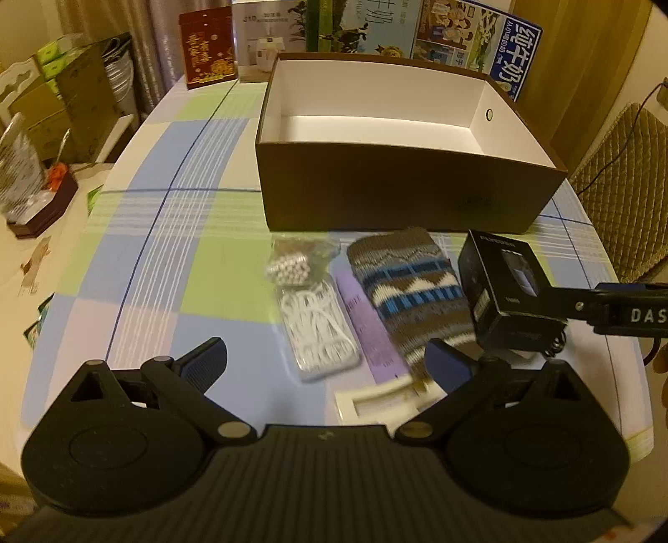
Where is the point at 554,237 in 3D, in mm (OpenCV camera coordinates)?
(340, -41, 371)

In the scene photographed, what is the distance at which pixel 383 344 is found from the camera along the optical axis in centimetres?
26.3

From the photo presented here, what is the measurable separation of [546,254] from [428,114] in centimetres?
30.6

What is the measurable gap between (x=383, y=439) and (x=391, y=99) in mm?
513

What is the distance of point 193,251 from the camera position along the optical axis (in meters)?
0.32

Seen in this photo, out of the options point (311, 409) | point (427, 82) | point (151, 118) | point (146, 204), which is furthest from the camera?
point (151, 118)

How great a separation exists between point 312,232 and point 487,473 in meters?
0.32

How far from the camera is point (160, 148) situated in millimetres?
417

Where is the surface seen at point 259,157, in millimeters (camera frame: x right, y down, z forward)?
(-58, -94, 257)

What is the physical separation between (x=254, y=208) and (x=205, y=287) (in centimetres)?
11.6

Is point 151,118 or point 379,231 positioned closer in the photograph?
point 379,231

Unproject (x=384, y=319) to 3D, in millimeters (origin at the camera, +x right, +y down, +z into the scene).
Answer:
(46, 42, 238)

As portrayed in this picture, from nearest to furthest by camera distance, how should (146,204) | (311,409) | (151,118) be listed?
(311,409), (146,204), (151,118)

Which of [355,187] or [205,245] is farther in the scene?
[205,245]

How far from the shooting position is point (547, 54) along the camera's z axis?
1.748 ft

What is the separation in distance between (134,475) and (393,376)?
23.8cm

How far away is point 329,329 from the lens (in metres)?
0.26

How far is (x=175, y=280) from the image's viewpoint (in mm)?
302

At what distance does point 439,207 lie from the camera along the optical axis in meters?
0.33

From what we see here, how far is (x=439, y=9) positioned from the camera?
1.421ft

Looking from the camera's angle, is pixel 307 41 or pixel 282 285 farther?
pixel 307 41

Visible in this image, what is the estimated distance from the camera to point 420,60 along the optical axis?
1.298ft

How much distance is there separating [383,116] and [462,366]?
48.3 centimetres
